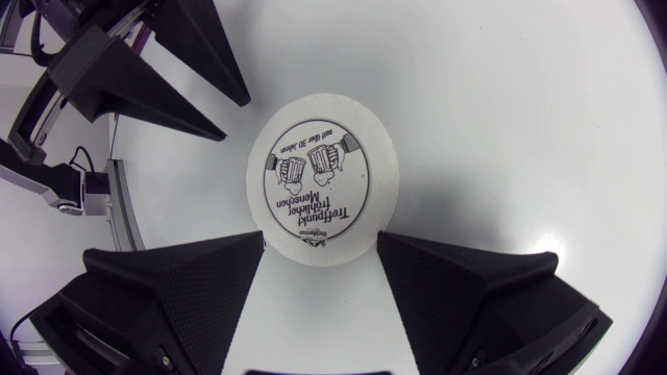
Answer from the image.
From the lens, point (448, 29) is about 4.0 in away.
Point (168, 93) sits 3.3 in from the camera.
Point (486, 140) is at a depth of 3.7 in.
